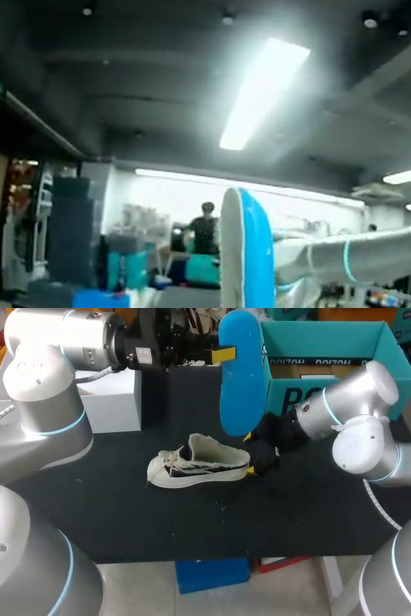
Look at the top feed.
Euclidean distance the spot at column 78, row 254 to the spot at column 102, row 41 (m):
2.19
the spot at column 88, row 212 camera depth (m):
1.66
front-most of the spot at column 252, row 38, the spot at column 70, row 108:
spot at column 252, row 38
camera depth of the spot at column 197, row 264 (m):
2.81
